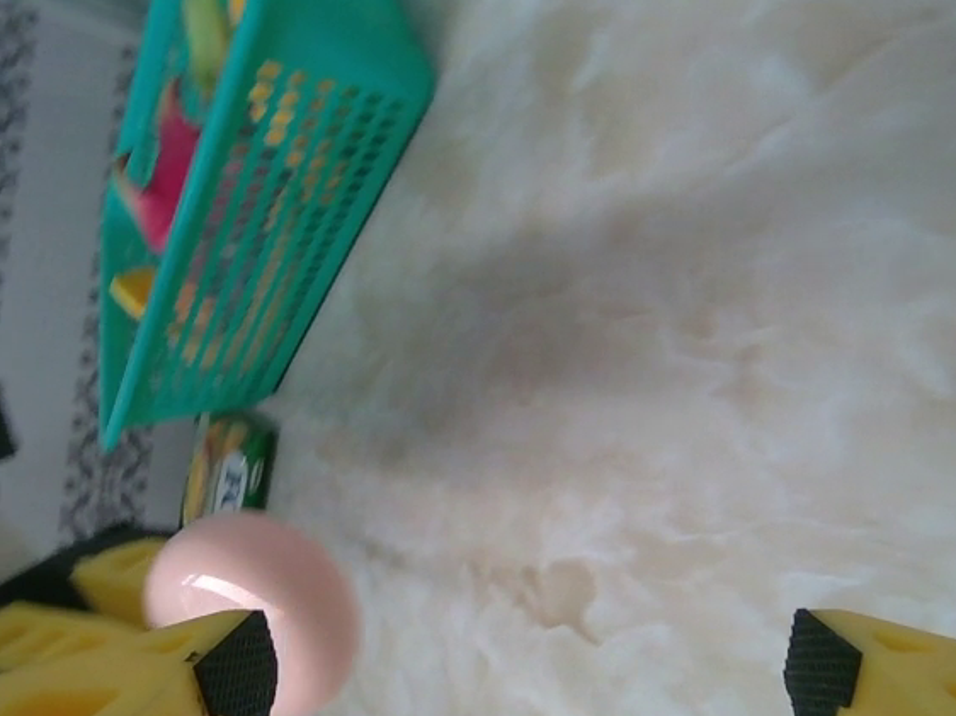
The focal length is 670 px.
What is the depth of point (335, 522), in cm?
39.6
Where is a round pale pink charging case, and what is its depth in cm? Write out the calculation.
Pixel: (228, 562)
Endpoints: (173, 537), (347, 674)
Apparent span = √((347 - 173)² + (674 - 537)²) = 221 px
Actual span ≈ 4.7 cm
Depth = focal length · actual span / apparent span = 670 · 4.7 / 221 = 14.2 cm
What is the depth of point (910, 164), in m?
0.164
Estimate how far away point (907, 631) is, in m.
0.081
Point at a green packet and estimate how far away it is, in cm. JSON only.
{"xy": [228, 478], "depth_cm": 49.0}
